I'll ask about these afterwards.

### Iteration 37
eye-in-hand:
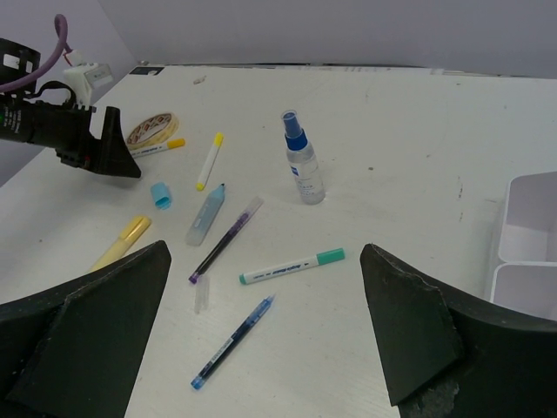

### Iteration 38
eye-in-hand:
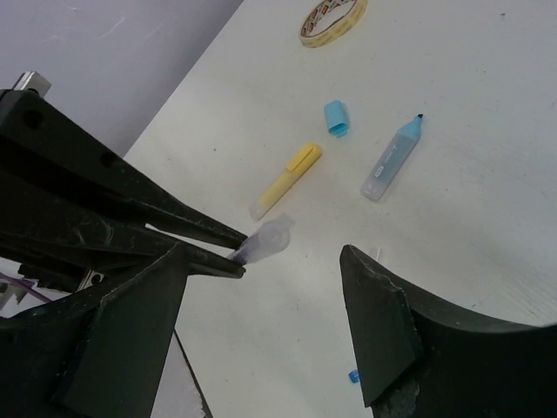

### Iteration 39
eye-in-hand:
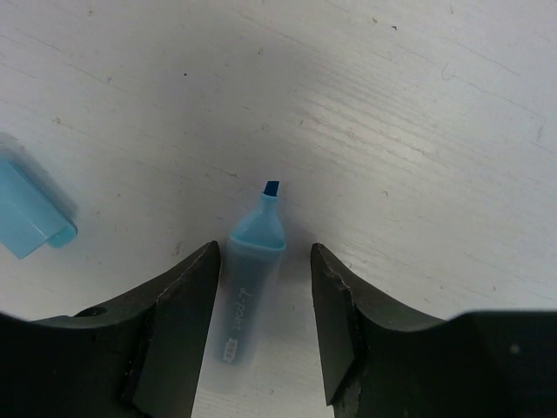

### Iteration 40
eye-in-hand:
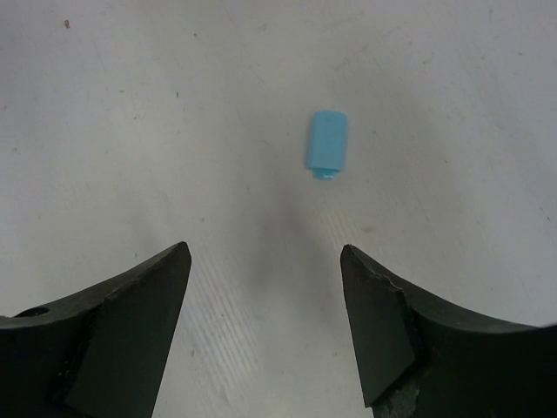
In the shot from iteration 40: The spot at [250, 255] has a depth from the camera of 0.242 meters.
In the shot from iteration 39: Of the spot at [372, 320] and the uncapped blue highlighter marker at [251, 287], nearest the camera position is the spot at [372, 320].
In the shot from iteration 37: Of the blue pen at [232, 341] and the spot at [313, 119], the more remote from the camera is the spot at [313, 119].
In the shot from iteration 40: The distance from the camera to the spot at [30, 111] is 0.257 meters.
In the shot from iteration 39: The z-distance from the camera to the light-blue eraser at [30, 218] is 0.127 meters.
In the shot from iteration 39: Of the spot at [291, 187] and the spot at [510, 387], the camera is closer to the spot at [510, 387].
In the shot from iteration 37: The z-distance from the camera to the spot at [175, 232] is 0.478 meters.
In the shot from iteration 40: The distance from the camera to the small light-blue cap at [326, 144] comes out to 0.227 meters.
